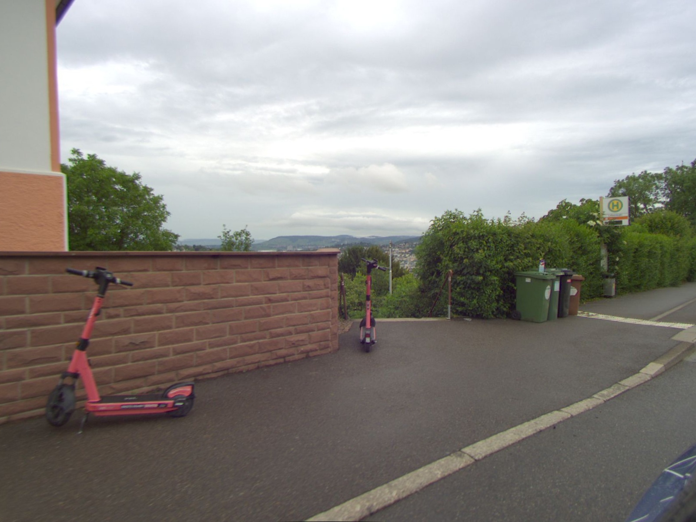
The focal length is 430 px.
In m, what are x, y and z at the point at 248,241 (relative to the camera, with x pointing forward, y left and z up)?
(30.67, 7.15, 1.36)

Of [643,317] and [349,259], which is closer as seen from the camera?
[643,317]

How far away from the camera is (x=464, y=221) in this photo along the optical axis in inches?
370

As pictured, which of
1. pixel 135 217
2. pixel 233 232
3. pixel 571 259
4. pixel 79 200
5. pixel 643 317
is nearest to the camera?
pixel 643 317

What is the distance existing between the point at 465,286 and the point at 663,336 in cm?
337

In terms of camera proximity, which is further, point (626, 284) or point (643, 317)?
point (626, 284)

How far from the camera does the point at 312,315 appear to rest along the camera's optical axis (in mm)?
5768

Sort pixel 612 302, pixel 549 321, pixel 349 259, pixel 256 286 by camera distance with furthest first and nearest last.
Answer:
pixel 349 259 > pixel 612 302 > pixel 549 321 > pixel 256 286

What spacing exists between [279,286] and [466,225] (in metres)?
5.39

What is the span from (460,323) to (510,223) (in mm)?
2924

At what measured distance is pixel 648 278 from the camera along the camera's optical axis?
18201 millimetres

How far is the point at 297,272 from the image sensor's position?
5.58 metres

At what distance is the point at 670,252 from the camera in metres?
21.4

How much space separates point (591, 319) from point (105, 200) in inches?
941

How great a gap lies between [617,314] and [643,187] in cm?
6599

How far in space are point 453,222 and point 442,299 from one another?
1840 millimetres

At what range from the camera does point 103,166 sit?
24731mm

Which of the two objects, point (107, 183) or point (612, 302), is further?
point (107, 183)

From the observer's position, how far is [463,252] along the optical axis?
8943 mm

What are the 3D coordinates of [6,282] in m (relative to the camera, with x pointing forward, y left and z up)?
(3.35, 2.73, -0.16)

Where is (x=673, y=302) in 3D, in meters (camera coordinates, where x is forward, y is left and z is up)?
(13.27, -9.67, -1.20)

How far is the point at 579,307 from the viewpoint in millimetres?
11222

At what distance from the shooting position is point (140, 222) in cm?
2412
